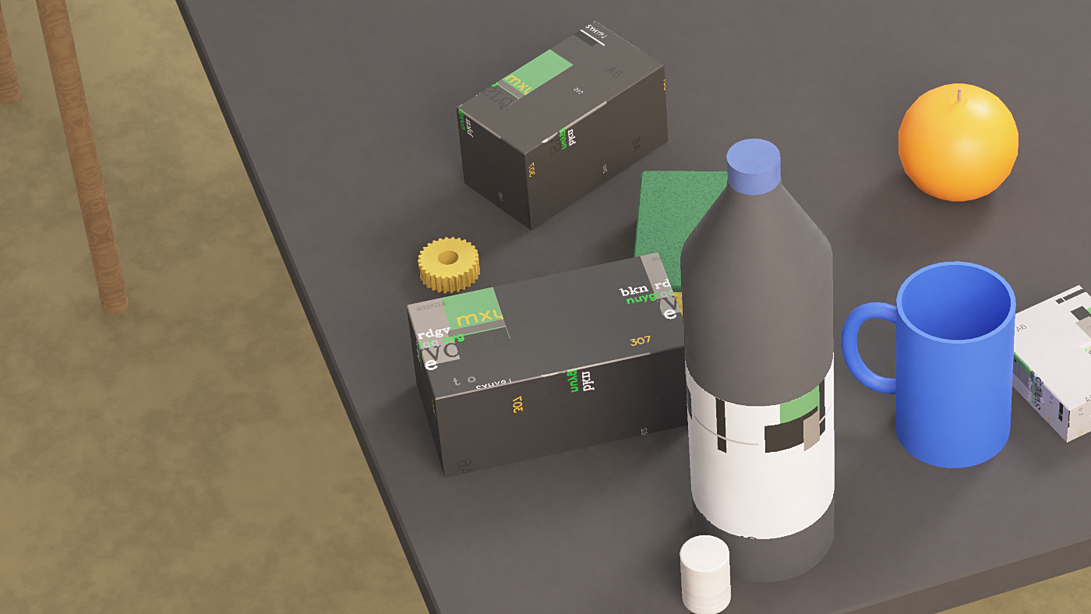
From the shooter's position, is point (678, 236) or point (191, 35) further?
point (191, 35)

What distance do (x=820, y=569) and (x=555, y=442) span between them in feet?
0.64

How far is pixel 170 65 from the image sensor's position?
12.413 feet

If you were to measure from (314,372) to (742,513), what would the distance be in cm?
143.4

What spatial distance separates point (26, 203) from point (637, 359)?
1.64 metres

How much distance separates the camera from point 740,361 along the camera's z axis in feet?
6.35

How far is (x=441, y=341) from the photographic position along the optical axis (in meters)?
2.13

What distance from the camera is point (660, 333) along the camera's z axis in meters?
2.12

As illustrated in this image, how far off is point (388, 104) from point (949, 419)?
533mm

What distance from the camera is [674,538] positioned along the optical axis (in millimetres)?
2097

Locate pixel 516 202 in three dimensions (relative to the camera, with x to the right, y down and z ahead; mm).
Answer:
(-20, -71, 2305)

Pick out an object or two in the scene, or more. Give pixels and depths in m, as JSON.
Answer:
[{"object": "cylinder", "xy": [705, 574], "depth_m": 2.022}, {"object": "bottle", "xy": [760, 372], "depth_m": 1.939}]

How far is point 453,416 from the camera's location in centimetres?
211.0

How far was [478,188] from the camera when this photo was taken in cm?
233.6

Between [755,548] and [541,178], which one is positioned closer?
[755,548]

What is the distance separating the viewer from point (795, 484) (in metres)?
2.01

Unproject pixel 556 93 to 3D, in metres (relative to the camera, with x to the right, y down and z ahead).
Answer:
(0.007, -0.146, 2.303)

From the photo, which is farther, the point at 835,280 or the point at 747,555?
the point at 835,280
